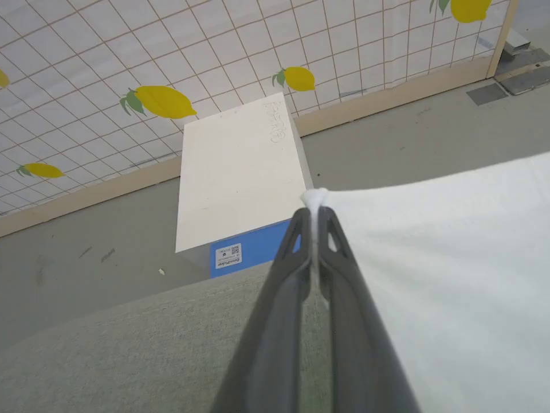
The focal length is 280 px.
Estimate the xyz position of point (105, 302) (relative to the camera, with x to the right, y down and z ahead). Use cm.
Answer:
(-36.5, 20.7, 64.4)

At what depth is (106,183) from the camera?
2.423 feet

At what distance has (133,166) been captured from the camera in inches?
27.48

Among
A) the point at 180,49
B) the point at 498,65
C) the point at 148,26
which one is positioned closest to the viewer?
the point at 148,26

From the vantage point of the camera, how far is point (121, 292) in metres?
0.64

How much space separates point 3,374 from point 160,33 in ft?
1.53

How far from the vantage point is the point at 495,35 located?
506 mm

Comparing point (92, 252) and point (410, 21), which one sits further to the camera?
point (92, 252)

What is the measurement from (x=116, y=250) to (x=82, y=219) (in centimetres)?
18.5

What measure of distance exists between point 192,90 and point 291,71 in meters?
0.19

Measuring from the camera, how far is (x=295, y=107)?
0.61 meters

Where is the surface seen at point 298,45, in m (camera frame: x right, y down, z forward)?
(0.041, -0.290, 0.492)

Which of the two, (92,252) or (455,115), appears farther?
(92,252)

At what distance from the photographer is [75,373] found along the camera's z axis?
6.87 inches

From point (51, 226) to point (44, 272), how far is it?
140mm

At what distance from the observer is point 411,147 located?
0.58 metres

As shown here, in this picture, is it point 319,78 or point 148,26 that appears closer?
point 148,26

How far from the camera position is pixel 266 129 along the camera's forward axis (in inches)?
20.98

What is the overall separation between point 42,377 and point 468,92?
0.82 m

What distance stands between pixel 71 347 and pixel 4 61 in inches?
20.27

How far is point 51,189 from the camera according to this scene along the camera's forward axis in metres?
0.72

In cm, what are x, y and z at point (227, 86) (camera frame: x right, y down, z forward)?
(-9.3, -23.2, 54.9)

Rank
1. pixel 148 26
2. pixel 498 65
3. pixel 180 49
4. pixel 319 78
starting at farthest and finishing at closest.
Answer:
pixel 498 65 → pixel 319 78 → pixel 180 49 → pixel 148 26
